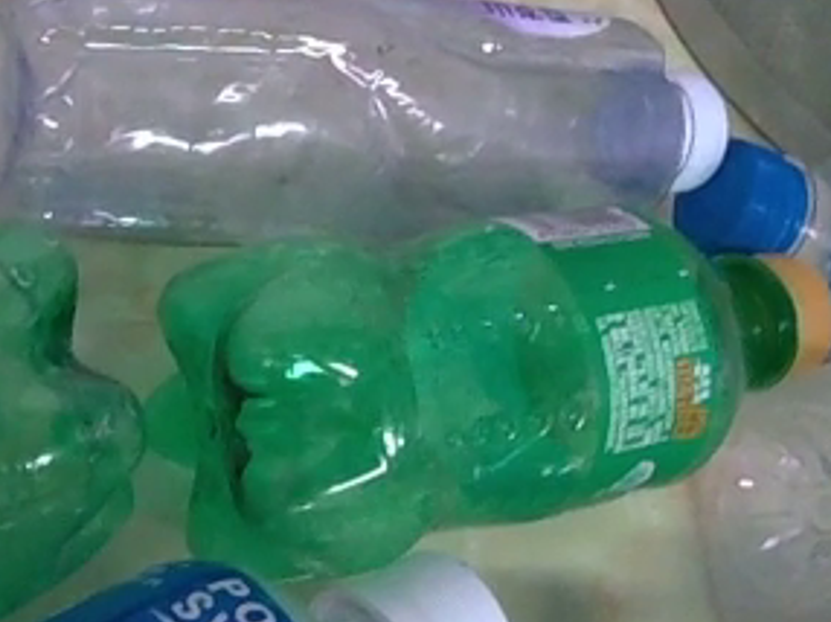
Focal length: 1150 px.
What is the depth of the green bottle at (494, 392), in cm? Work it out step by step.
True size ≈ 5.5 cm
Endpoints: (477, 225), (508, 520)
Size in pixels = sqrt((508 - 477)^2 + (520 - 225)^2) = 297 px
Depth = focal length * true size / size in pixels = 1150 * 5.5 / 297 = 21.3 cm
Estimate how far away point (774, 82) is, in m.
0.348
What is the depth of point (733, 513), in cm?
27.1
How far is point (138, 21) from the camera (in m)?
0.212
